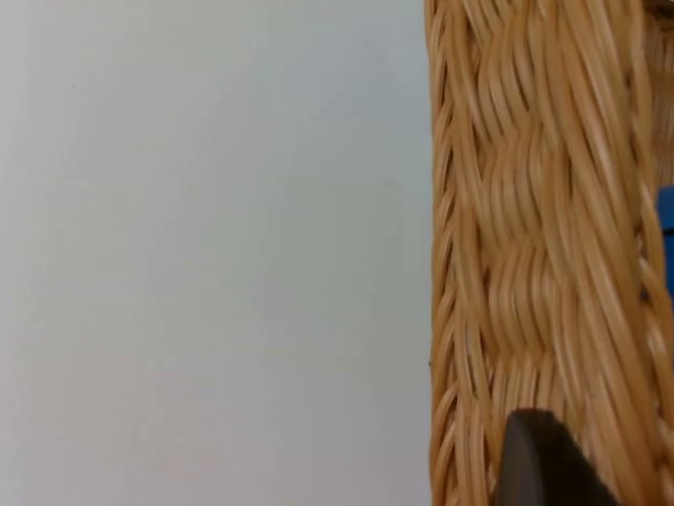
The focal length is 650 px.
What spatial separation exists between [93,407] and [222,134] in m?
0.12

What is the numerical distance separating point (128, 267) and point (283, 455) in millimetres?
93

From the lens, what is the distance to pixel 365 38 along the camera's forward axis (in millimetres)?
317

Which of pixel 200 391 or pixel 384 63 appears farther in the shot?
pixel 384 63

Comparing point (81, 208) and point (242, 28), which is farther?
point (242, 28)

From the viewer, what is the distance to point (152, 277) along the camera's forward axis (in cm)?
25.1

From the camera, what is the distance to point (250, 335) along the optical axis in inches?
10.19

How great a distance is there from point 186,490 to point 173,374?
0.04 meters

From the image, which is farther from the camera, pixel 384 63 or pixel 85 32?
pixel 384 63

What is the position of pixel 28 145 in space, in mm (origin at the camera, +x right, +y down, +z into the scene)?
(-113, -39, 243)

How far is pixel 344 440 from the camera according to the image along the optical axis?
262 millimetres

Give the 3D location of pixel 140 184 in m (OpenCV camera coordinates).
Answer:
(-0.077, -0.027, 0.257)

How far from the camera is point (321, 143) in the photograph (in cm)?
29.4

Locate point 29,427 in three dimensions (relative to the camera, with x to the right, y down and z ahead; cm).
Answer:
(-10.3, 5.9, 22.1)

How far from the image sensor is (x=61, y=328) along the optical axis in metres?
0.23

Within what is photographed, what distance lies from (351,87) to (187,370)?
0.15 metres

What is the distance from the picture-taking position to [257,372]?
0.26m

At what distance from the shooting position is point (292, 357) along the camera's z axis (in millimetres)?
263

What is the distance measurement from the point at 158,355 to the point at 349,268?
0.291 ft

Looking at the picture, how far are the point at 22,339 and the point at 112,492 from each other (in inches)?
2.42

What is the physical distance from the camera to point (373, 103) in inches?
12.18
